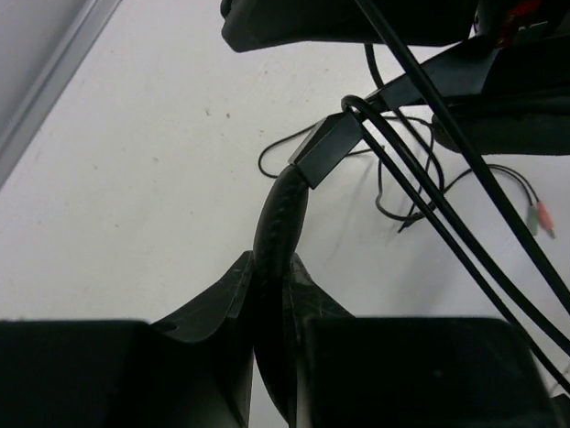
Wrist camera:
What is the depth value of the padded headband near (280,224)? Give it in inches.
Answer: About 4.3 in.
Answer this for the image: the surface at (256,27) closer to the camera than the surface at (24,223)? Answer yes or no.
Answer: Yes.
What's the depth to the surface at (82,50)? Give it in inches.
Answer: About 18.7 in.
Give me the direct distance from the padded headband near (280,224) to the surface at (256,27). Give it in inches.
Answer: About 2.6 in.
